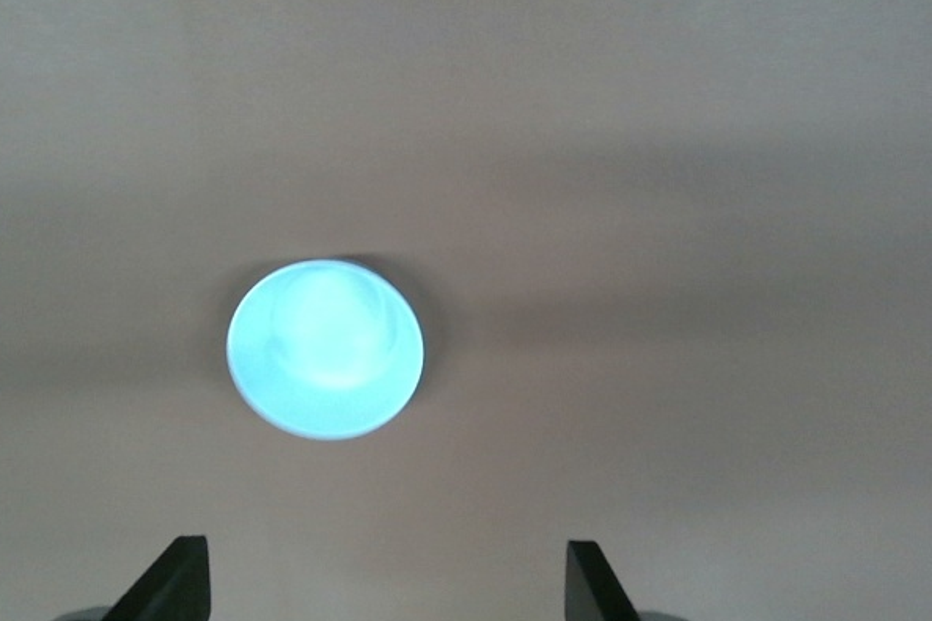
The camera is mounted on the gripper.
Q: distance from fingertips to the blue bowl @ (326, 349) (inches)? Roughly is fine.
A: Estimated at 11 inches.
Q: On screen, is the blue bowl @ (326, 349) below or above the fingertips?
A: In the photo, the blue bowl @ (326, 349) is above the fingertips.
